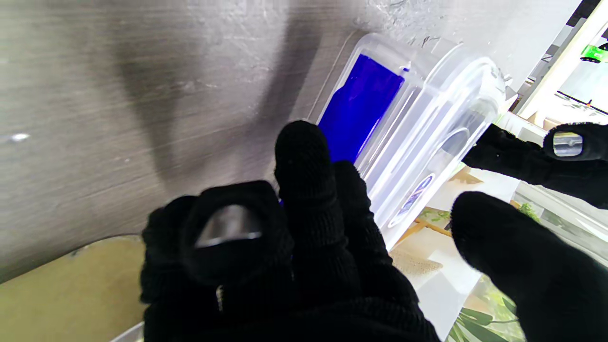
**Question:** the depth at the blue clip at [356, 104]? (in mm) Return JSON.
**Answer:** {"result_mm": 148}

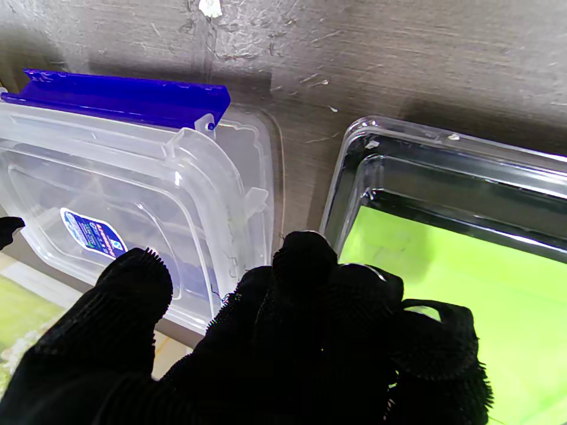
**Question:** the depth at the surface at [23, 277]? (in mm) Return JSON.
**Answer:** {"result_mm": 464}

